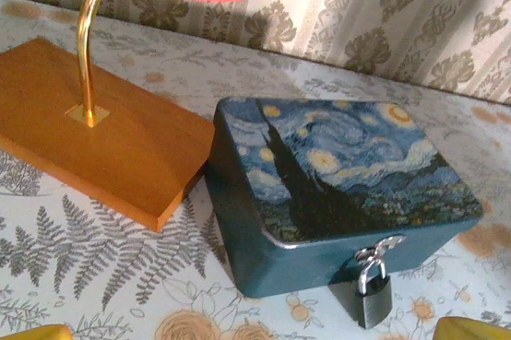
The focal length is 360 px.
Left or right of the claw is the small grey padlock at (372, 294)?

right

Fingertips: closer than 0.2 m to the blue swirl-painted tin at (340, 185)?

yes

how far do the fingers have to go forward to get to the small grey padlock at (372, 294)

0.123 m

